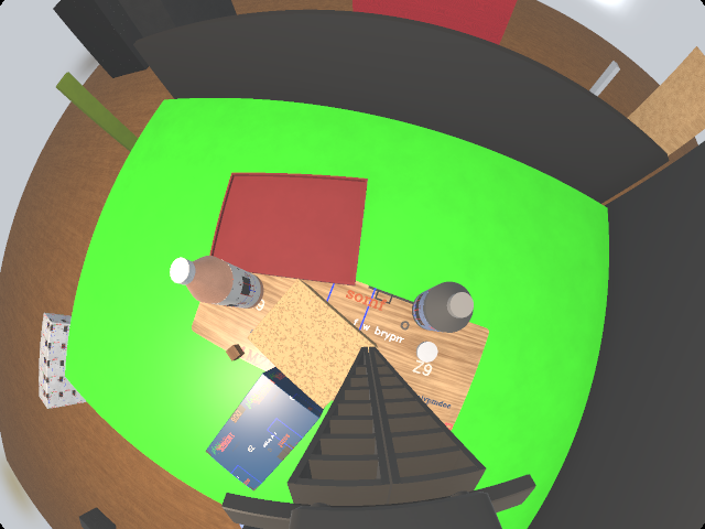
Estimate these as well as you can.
**Give the depth of the cube at (235, 352) relative to the camera. (Unit: meters) Format: JSON**
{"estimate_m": 0.422}

**depth of the bottle at (443, 308)
(Unit: meters) Format: JSON**
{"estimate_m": 0.318}

**depth of the tray at (292, 225) relative to the cap at (426, 352), how much more
(Unit: meters) Format: JSON**
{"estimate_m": 0.063}

**how far between the cap at (426, 352) and the cube at (235, 352)
(Unit: meters) Format: JSON**
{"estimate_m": 0.324}

**What is the direct line distance between the spot at pixel (346, 353) and the bottle at (443, 308), in meters? Format: JSON**
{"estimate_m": 0.140}

